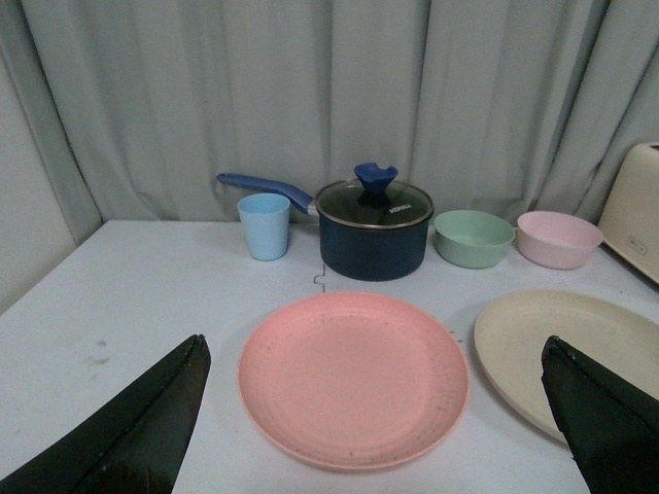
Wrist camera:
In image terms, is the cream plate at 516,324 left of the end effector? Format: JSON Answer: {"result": false}
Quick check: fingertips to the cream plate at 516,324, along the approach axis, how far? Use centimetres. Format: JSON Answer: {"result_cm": 29.5}
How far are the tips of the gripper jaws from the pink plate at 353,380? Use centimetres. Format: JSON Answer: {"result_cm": 34.2}
